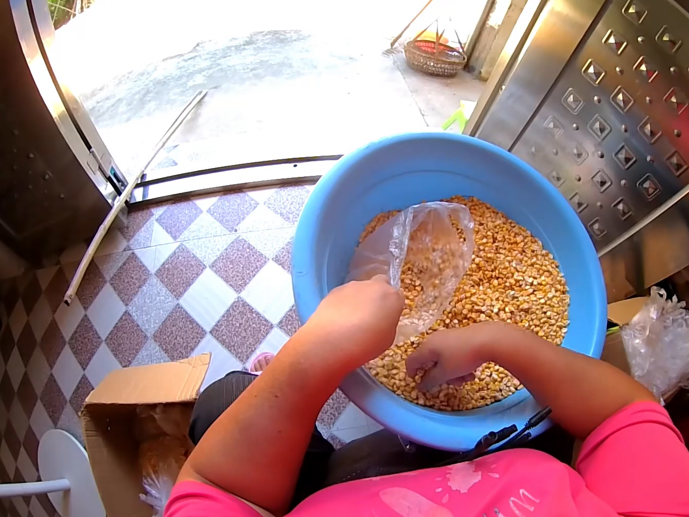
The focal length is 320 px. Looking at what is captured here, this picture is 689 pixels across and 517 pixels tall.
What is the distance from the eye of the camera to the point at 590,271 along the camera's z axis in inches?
15.45

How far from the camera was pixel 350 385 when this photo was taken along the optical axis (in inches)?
11.75

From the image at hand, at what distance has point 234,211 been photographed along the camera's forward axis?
0.97 m

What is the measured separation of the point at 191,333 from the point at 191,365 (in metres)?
0.27

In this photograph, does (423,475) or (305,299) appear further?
(305,299)

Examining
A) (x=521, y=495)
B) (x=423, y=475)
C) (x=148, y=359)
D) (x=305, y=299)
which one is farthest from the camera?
(x=148, y=359)

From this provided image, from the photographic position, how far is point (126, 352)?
0.74 metres

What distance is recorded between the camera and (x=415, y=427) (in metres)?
0.28

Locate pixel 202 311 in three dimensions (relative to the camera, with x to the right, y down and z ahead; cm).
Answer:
(-40.5, 14.3, 82.9)

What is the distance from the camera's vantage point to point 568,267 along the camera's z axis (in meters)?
0.43

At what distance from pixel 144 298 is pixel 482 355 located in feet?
3.01

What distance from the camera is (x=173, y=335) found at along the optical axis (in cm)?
78.6

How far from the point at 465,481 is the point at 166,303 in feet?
2.91

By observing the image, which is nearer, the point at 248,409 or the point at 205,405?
the point at 248,409

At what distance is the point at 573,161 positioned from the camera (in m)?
0.60

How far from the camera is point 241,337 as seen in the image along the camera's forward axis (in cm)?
80.7

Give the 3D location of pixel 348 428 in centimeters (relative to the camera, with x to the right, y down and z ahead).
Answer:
(-0.1, 43.1, 72.7)

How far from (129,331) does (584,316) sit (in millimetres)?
1097

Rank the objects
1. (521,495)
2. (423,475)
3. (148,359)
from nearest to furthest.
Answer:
(521,495), (423,475), (148,359)

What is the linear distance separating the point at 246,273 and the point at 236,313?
12.1 cm

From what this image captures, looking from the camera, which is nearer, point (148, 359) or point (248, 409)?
point (248, 409)

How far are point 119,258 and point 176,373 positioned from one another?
593 millimetres

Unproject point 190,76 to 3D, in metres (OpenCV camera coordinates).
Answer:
(-1.075, -1.214, 1.694)
